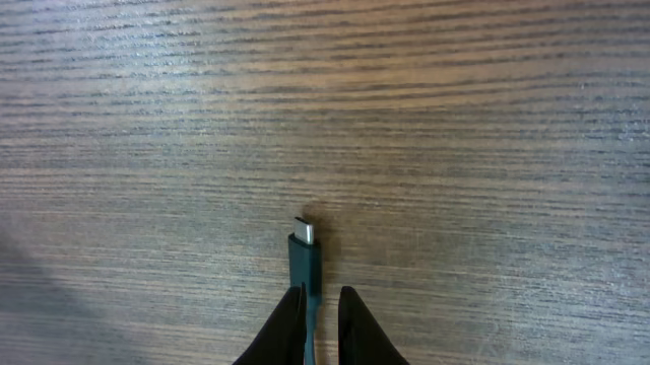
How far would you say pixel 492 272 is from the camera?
0.104 metres

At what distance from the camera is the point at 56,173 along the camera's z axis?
0.116 m

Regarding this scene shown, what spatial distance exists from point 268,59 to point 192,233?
6.5cm

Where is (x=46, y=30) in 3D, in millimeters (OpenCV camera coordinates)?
(-85, -47, 101)

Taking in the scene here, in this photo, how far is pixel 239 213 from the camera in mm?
110

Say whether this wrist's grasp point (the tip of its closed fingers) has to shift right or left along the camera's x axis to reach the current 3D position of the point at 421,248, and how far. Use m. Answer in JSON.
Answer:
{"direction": "right", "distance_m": 0.032}

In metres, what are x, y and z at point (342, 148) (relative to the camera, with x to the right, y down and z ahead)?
(0.006, -0.010, 0.099)

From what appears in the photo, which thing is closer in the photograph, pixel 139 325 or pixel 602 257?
pixel 602 257

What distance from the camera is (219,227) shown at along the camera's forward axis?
113mm

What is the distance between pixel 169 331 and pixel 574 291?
0.477ft

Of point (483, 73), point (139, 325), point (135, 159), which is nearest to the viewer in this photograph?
point (483, 73)

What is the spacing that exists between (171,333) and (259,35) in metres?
0.117

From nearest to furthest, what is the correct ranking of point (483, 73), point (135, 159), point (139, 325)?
1. point (483, 73)
2. point (135, 159)
3. point (139, 325)

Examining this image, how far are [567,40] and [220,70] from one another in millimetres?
93

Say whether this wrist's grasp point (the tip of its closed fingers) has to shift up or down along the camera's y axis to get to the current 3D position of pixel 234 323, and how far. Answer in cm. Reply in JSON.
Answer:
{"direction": "down", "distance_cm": 2.0}

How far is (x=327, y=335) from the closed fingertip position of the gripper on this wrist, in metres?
0.033

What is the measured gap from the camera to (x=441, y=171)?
0.318 feet

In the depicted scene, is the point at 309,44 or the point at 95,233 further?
the point at 95,233

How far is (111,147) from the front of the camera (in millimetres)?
109

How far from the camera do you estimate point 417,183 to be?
0.099 metres

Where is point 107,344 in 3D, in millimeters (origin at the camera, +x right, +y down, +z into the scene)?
(-91, 69, 138)

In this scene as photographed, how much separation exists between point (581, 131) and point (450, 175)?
0.036m

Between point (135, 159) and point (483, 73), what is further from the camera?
point (135, 159)

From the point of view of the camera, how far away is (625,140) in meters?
0.088

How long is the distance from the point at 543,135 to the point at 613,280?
0.171 feet

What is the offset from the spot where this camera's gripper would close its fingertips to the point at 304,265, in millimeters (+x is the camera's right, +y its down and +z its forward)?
(-6, -8, 12)

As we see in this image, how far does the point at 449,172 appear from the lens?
0.317ft
